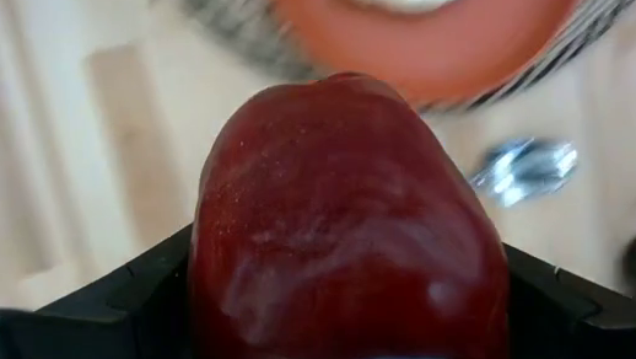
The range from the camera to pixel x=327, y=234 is 6 centimeters.
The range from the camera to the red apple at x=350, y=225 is 7 centimeters.
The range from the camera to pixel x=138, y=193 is 28 centimeters.
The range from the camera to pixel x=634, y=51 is 29 centimeters.
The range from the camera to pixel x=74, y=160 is 27 centimeters.
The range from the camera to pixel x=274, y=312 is 6 centimeters.
